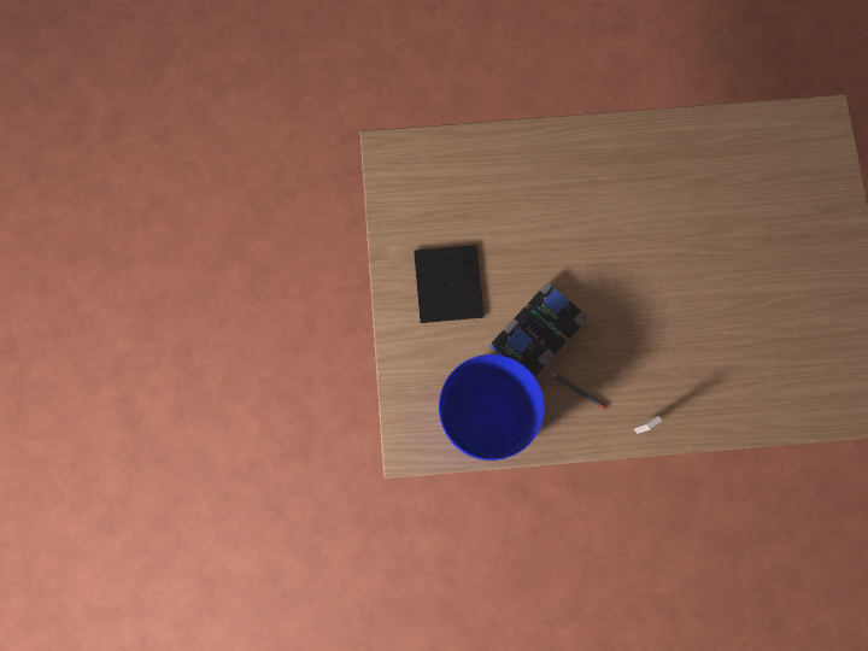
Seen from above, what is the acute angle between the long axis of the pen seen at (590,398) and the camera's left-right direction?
~33 deg
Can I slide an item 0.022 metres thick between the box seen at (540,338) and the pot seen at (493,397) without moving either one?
no
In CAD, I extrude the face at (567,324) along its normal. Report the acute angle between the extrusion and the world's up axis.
~0 deg
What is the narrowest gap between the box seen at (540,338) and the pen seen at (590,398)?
~0.011 metres
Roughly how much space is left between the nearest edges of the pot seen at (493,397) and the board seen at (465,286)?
~0.077 metres
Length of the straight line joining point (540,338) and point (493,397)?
~0.105 metres
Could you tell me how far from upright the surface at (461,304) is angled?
~90 deg
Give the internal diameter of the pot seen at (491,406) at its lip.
~0.130 metres
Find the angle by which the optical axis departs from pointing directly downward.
~12 deg
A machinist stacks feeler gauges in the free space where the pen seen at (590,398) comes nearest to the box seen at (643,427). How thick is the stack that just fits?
~0.048 metres
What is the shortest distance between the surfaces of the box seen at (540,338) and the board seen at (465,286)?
~0.034 metres
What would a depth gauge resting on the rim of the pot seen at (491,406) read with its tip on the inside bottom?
~0.112 metres
